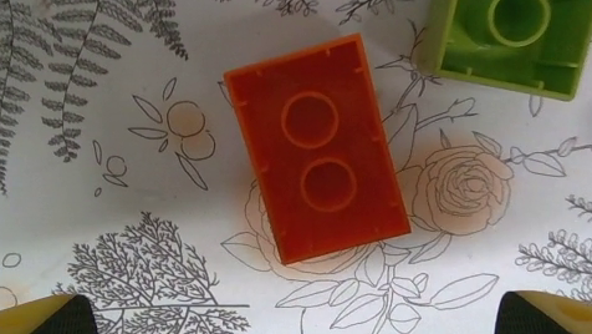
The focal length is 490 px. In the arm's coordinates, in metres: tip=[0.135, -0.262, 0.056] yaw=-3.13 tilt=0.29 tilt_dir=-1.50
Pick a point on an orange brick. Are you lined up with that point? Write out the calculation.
Orange brick: pixel (315, 150)
Going straight down, the gripper lands at: (295, 265)
Error right in the image ~ 0.005 m
Error up in the image ~ 0.028 m
Image right, in the arm's axes = (cos(yaw), sin(yaw)) = (cos(-3.13), sin(-3.13)) = (-1.000, -0.012)
Image up, in the arm's axes = (-sin(yaw), cos(yaw)) = (0.012, -1.000)
Move = error right * image right + error up * image up = 0.005 * (-1.000, -0.012) + 0.028 * (0.012, -1.000) = (-0.005, -0.028) m
Target = tip + move = (0.135, -0.262) + (-0.005, -0.028) = (0.130, -0.290) m
Distance to move = sqrt((-0.005)**2 + (-0.028)**2) = 0.028 m
Lined up (within 0.02 m)? 0.028 >= 0.02, so no
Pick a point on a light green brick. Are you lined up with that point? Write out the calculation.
Light green brick: pixel (518, 11)
Going straight down, the gripper lands at: (295, 265)
Error right in the image ~ 0.052 m
Error up in the image ~ 0.058 m
Image right, in the arm's axes = (cos(yaw), sin(yaw)) = (cos(-3.13), sin(-3.13)) = (-1.000, -0.012)
Image up, in the arm's axes = (-sin(yaw), cos(yaw)) = (0.012, -1.000)
Move = error right * image right + error up * image up = 0.052 * (-1.000, -0.012) + 0.058 * (0.012, -1.000) = (-0.051, -0.059) m
Target = tip + move = (0.135, -0.262) + (-0.051, -0.059) = (0.084, -0.321) m
Distance to move = sqrt((-0.051)**2 + (-0.059)**2) = 0.078 m
Lined up (within 0.02 m)? 0.078 >= 0.02, so no
